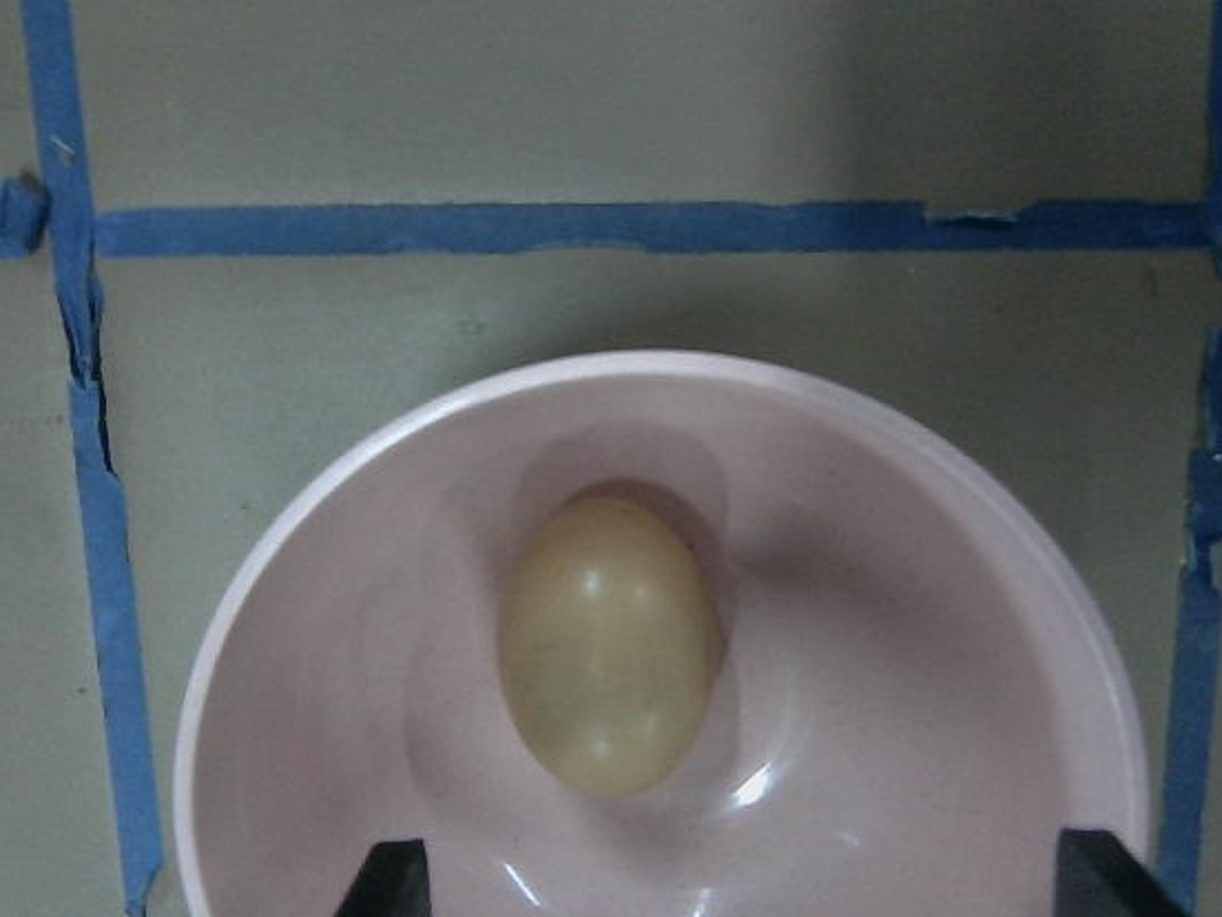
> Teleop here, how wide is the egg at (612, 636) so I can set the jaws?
About 1.7 inches
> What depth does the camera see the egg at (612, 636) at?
About 7.3 inches
